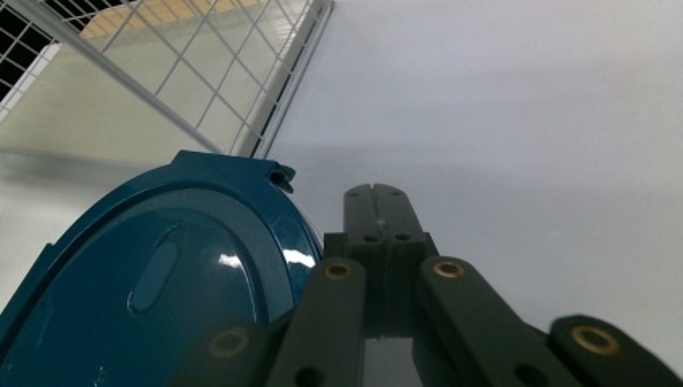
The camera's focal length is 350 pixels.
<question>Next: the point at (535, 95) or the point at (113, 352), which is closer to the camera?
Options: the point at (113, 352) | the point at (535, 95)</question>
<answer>the point at (113, 352)</answer>
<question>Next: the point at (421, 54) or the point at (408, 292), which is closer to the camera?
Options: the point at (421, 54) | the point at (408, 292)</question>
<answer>the point at (408, 292)</answer>
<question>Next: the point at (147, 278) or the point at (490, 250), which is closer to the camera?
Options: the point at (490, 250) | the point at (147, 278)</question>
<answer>the point at (147, 278)</answer>
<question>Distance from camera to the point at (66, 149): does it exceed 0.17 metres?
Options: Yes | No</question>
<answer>Yes</answer>
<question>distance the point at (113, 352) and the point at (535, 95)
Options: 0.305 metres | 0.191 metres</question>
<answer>0.191 metres</answer>
